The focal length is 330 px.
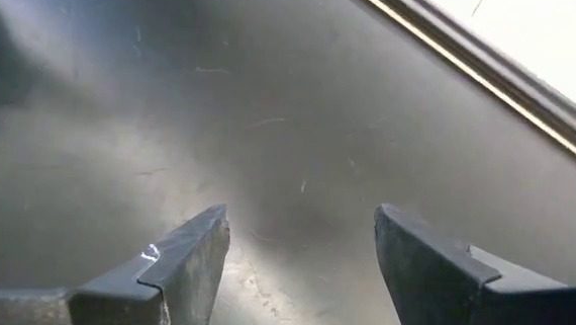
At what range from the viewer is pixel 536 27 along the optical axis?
29.9 centimetres

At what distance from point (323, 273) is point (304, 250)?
2.5 cm

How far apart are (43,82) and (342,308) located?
1.163 ft

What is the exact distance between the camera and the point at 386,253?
0.096 metres

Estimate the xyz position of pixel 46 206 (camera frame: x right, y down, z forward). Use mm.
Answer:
(-225, 40, 295)

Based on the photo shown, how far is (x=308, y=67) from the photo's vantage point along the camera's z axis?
30.9 cm

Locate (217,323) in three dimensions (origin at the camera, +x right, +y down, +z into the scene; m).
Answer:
(-0.059, 0.135, 0.271)

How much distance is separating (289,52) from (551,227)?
10.62 inches

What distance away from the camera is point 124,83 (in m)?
0.314

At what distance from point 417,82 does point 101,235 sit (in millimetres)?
317

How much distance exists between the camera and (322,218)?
0.284 metres

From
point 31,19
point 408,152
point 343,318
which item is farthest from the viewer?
point 31,19

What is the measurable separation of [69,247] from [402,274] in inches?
12.11

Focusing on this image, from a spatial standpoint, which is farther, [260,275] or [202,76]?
[202,76]

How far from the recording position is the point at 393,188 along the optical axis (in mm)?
286

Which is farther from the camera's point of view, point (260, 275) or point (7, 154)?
point (7, 154)

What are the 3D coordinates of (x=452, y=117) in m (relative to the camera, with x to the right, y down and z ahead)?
(0.145, -0.039, 0.295)

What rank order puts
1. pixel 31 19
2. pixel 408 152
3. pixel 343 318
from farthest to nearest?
pixel 31 19 → pixel 408 152 → pixel 343 318

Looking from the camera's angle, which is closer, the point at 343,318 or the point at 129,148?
the point at 343,318

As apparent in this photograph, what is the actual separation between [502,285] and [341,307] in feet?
0.761

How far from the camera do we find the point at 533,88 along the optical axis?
28.3 centimetres

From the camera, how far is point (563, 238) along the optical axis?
0.273m

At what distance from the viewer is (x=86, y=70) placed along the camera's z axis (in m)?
0.319
